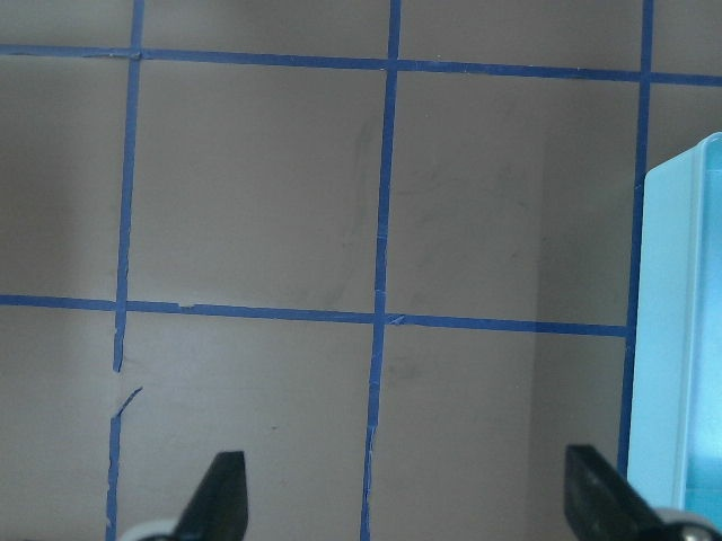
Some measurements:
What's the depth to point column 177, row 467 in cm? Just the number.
50.0
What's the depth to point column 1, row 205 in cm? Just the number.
49.8
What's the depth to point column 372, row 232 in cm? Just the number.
49.4
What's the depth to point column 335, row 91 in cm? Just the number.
49.2
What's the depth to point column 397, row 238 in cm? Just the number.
49.3
